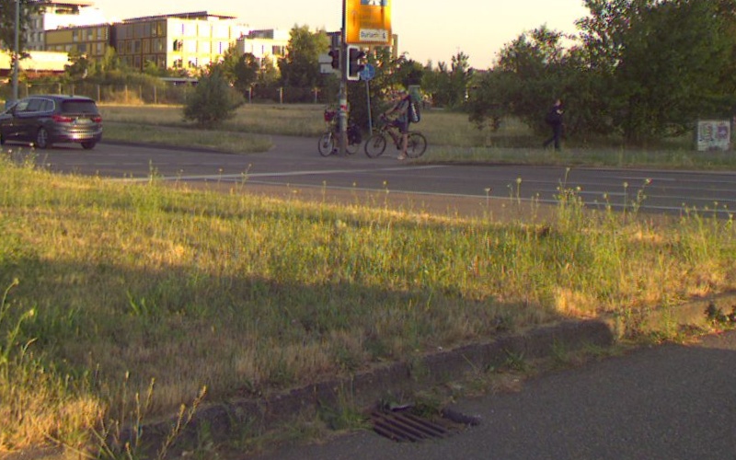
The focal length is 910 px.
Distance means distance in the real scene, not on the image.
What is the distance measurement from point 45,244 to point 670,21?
28471 mm

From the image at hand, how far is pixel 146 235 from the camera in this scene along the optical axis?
27.0ft

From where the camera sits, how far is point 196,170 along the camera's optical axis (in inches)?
738

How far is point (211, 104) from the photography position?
130ft

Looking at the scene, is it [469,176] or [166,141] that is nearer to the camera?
[469,176]

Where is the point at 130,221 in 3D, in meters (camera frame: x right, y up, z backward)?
(-2.30, 0.07, -8.69)

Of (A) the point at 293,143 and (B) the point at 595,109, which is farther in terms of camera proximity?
(B) the point at 595,109

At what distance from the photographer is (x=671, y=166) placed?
75.0 ft

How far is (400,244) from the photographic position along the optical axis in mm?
8006

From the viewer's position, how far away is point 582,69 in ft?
102

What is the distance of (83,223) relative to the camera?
8.80 metres

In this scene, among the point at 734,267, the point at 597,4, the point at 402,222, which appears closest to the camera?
the point at 734,267

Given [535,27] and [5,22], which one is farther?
[5,22]

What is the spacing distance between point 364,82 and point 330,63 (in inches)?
282

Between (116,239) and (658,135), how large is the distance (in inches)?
1113

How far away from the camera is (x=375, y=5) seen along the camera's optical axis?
86.5ft

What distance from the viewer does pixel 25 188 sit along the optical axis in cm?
1103

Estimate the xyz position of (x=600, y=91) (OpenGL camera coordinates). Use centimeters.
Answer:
(780, 461, -3234)

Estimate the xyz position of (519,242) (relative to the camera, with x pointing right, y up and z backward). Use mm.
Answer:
(1277, -83, -8271)

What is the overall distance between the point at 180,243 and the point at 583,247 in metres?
3.40

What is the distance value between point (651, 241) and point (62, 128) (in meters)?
20.3

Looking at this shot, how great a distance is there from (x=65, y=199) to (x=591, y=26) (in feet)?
84.9

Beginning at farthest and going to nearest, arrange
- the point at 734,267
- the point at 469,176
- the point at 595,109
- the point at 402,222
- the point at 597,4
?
the point at 595,109
the point at 597,4
the point at 469,176
the point at 402,222
the point at 734,267
